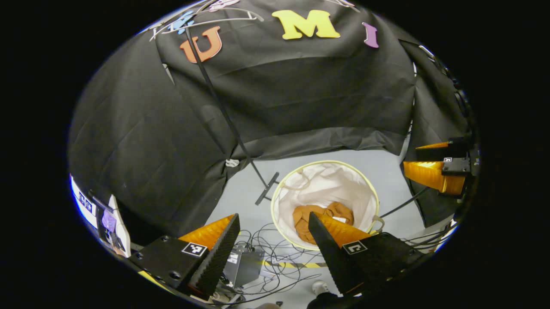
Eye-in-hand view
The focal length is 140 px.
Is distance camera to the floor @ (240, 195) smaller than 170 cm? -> yes
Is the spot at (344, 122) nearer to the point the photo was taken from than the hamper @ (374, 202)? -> no
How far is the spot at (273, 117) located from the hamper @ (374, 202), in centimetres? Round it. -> approx. 75 cm
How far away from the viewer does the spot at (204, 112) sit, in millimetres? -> approx. 835 mm
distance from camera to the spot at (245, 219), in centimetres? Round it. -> approx. 79 cm
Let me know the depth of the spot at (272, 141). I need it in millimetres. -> approx. 963 mm
